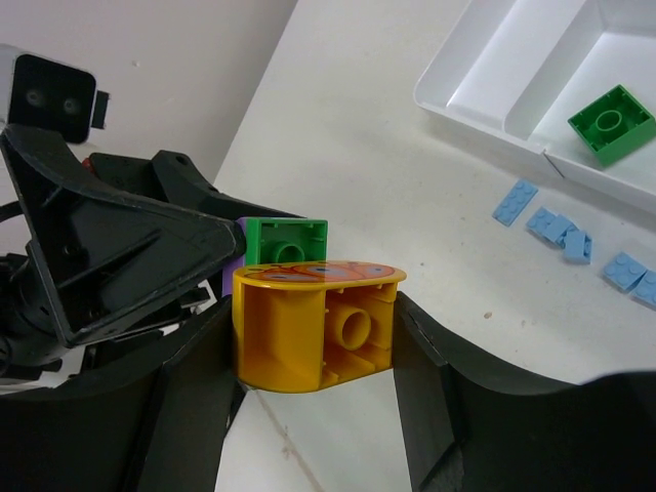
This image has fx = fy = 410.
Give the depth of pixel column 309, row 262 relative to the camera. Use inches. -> The camera is 6.0 inches from pixel column 309, row 262.
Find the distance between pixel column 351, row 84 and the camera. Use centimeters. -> Close to 47.4 centimeters.
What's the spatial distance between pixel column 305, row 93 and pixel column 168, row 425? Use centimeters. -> ~52.4 centimeters
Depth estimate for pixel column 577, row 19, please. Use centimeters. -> Around 25.1 centimeters.
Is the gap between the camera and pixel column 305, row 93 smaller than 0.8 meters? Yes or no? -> yes
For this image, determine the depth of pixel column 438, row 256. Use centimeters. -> Its depth is about 32.3 centimeters.
